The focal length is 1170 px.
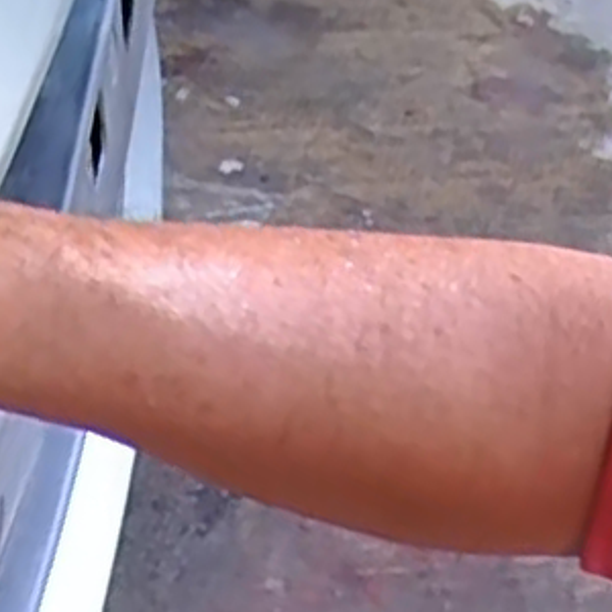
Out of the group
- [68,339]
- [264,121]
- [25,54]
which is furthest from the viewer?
[264,121]

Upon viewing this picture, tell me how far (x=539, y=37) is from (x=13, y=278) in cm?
124.3

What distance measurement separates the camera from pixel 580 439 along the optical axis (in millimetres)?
301

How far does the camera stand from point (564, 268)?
309 millimetres

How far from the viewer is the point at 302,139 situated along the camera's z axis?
51.27 inches

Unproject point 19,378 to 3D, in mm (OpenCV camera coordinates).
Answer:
(-62, 15, 265)

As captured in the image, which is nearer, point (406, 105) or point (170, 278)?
point (170, 278)

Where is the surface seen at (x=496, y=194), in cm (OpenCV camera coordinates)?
(20.5, -11.9, 124.7)

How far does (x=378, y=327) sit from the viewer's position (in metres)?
0.289

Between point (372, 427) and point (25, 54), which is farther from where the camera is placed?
point (25, 54)

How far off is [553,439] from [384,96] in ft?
3.561

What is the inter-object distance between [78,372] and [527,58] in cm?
119.6

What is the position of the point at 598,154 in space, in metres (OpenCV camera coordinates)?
(0.326, -0.169, 1.280)

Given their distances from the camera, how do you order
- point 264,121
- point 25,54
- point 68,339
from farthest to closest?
point 264,121, point 25,54, point 68,339

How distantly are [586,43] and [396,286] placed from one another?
1200 millimetres

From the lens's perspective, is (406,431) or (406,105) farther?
(406,105)

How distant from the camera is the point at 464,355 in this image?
0.961 feet

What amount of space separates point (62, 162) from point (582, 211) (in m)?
0.755

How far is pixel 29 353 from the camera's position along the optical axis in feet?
0.861

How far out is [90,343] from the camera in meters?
0.266

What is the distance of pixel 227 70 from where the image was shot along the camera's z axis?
138.1 centimetres

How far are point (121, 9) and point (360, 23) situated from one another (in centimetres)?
76.9

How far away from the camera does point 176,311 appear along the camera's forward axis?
0.272m
